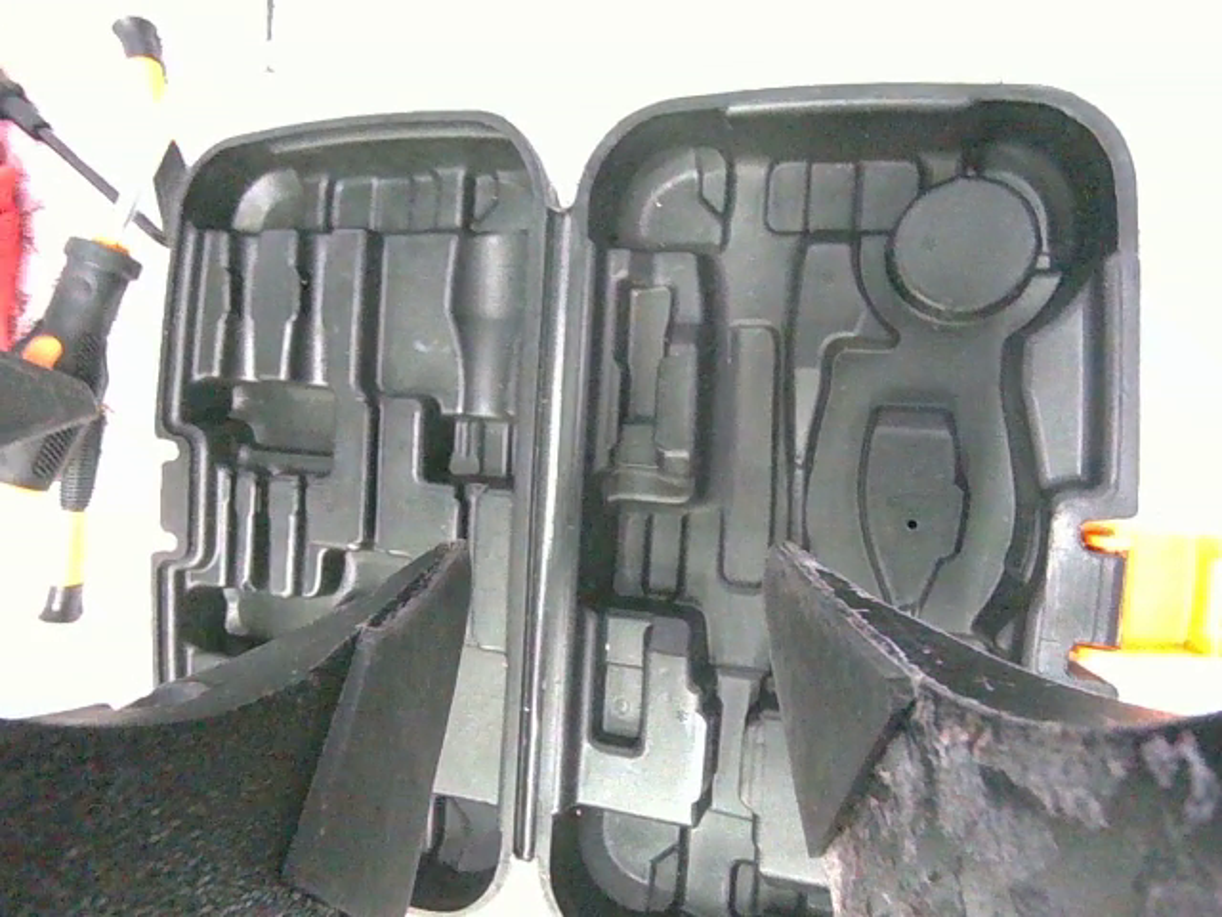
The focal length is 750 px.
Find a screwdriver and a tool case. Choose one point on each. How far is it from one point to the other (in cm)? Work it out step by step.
Screwdriver: at (65, 342), depth ≈ 25.9 cm
Tool case: at (825, 319), depth ≈ 20.7 cm
Difference in the image plane ≈ 25.1 cm
Depth difference = 25.9 − 20.7 = 5.2 cm
Straight-line distance = √(difference in the image plane² + depth difference²) = √(25.1² + 5.2²) = 25.6 cm
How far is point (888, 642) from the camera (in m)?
0.091
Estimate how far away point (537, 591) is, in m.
0.224
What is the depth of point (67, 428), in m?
0.267
